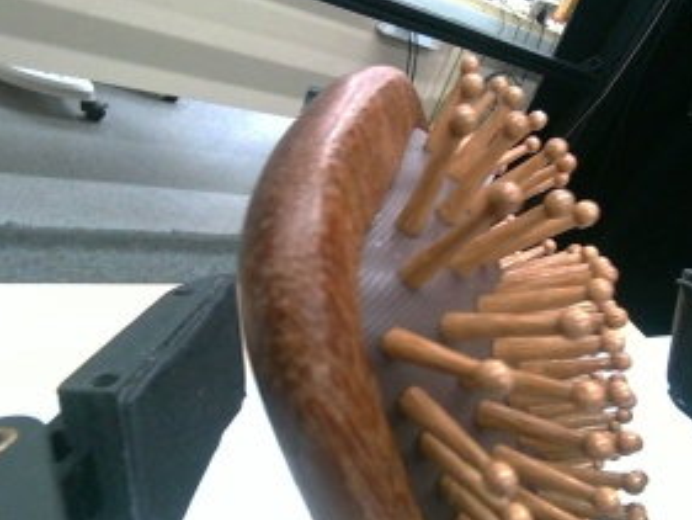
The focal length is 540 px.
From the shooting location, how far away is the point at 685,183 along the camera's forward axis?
1208 millimetres

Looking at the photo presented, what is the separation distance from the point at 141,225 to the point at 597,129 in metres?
1.126

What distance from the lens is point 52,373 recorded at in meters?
0.268

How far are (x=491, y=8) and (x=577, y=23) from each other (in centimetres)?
25.6

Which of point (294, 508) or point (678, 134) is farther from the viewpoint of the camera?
point (678, 134)

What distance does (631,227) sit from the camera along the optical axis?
133.6cm

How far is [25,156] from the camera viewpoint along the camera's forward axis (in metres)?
1.422

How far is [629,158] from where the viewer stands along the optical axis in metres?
1.313

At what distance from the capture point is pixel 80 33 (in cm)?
112.0

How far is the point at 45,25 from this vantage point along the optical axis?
109.4 cm

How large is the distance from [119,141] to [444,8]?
987mm

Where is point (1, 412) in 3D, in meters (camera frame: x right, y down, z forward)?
(-0.142, 0.064, 0.236)

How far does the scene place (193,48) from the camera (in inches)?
47.27

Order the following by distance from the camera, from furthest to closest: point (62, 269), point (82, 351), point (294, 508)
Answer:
point (62, 269)
point (82, 351)
point (294, 508)

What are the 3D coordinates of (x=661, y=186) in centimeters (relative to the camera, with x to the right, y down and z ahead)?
(79.0, -18.6, 126.2)

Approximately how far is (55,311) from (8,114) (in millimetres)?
1504

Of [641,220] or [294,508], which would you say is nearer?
[294,508]

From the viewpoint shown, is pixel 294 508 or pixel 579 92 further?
pixel 579 92

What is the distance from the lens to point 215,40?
120.2 centimetres

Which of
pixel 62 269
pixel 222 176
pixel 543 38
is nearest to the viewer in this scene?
pixel 62 269

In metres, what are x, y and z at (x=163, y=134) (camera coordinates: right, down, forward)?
(-0.560, -0.390, 1.736)

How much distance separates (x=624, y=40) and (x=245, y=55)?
0.854 metres

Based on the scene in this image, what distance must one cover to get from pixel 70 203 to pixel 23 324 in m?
1.159
